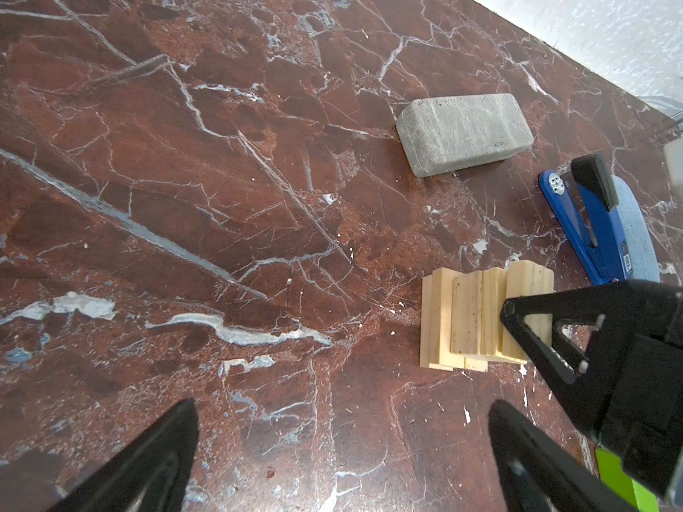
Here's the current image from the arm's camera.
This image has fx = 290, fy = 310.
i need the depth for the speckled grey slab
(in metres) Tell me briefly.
About 0.290 m.

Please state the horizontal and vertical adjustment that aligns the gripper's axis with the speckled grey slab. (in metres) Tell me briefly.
I'd say 0.116 m right and 0.061 m up.

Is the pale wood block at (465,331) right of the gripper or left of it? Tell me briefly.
Going by the photo, right.

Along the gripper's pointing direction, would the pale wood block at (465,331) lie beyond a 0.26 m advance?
No.

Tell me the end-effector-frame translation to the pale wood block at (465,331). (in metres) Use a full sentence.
The gripper should go 0.094 m right, 0.061 m down and 0.110 m forward.

